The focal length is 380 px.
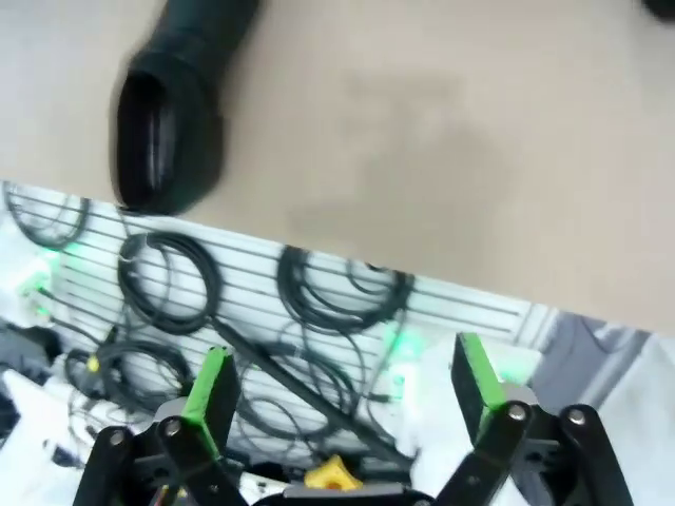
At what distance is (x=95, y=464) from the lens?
7.2cm

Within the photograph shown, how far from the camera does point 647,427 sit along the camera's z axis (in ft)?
3.52

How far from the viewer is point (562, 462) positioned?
7.9 cm

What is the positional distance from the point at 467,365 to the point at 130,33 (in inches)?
14.87

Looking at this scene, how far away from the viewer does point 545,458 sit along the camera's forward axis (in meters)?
0.08

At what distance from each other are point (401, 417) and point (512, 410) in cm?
45.4

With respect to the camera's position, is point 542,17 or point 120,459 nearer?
point 120,459

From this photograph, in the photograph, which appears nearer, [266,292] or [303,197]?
[303,197]

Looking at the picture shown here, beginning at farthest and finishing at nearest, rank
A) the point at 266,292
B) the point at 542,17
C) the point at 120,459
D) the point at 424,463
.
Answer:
the point at 266,292
the point at 424,463
the point at 542,17
the point at 120,459

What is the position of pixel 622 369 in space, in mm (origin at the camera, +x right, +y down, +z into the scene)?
(1277, 482, 1342)

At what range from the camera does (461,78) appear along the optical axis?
26.1cm

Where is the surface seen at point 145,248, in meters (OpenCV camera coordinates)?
(-0.297, -0.022, 0.534)

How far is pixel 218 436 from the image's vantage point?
4.12 inches

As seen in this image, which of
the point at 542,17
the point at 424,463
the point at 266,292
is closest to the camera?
the point at 542,17

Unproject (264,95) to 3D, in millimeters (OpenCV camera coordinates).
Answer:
(-61, -136, 288)

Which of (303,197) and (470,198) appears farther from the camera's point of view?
(303,197)

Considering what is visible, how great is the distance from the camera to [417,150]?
0.952 feet

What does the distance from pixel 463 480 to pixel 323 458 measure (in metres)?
0.67

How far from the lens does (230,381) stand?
0.13 metres

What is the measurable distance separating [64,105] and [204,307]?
344 millimetres

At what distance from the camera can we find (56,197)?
0.52m

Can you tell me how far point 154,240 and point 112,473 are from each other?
496mm

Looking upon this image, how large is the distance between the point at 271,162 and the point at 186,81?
112mm
